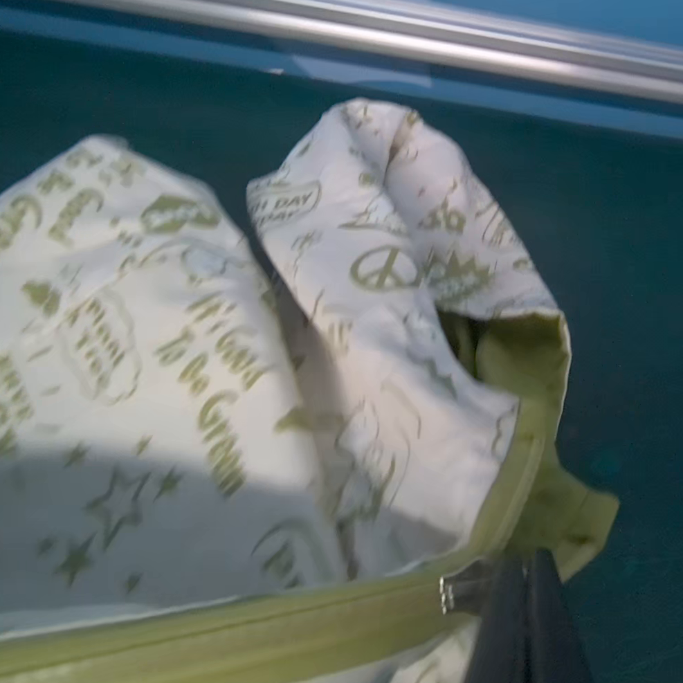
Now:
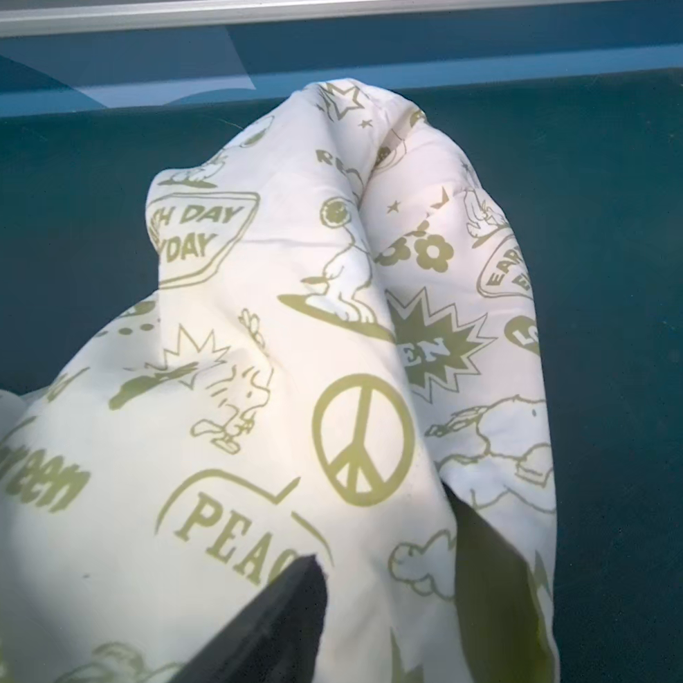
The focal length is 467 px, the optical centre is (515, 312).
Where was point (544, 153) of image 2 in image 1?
[658, 218]
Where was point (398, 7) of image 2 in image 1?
[575, 67]
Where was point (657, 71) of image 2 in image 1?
out of view
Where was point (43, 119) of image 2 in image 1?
[259, 76]
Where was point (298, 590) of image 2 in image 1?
on the gripper
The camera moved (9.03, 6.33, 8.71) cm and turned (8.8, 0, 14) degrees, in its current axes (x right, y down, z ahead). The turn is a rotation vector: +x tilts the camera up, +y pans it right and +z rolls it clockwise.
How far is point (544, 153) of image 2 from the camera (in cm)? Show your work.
Same point in image 1: (658, 218)
Lens distortion: small, but non-square pixels can throw off triangulation
Estimated depth ≈ 33.1 cm
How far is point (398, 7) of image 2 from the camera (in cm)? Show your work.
Same point in image 1: (575, 67)
Lens distortion: small, but non-square pixels can throw off triangulation
Estimated depth ≈ 32.2 cm
